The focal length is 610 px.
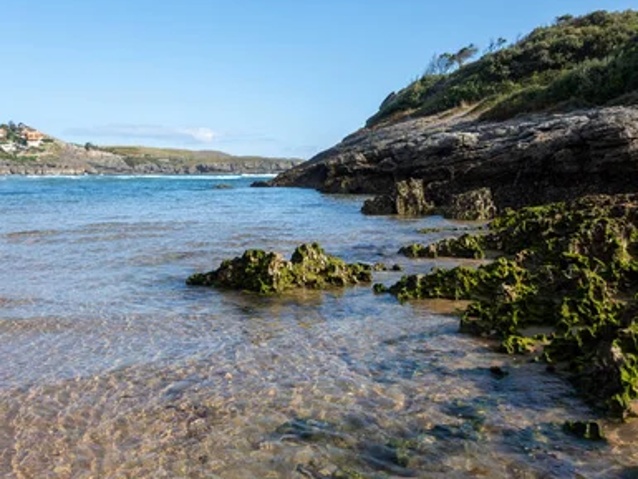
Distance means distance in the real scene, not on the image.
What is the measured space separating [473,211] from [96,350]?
17.5 m

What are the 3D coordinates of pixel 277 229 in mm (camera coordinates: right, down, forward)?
(-1425, -330, 20707)

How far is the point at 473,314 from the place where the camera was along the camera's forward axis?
7.82m

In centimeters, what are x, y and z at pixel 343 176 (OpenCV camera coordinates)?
(173, -452, 4468)

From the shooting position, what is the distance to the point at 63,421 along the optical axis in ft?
16.1

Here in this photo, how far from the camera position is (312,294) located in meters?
10.00

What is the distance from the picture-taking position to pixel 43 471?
4097mm

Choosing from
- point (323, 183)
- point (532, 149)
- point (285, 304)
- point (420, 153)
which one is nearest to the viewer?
point (285, 304)

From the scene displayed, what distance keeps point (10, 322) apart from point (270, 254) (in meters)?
4.29

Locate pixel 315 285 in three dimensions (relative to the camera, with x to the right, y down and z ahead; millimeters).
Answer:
(-67, 795, 10423)

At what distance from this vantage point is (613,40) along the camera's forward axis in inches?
1961

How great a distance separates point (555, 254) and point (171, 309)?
6134 mm

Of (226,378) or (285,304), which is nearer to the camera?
(226,378)

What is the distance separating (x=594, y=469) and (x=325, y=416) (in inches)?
77.8

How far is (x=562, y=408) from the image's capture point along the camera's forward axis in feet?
17.0

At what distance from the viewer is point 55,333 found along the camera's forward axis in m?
7.55

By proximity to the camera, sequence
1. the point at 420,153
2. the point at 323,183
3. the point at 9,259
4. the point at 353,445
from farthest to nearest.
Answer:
the point at 323,183 > the point at 420,153 > the point at 9,259 > the point at 353,445

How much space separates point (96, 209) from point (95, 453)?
27975 mm

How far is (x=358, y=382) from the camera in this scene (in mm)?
5839

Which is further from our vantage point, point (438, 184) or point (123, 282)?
point (438, 184)

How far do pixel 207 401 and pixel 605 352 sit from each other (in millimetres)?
3539

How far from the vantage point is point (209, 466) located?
13.7ft
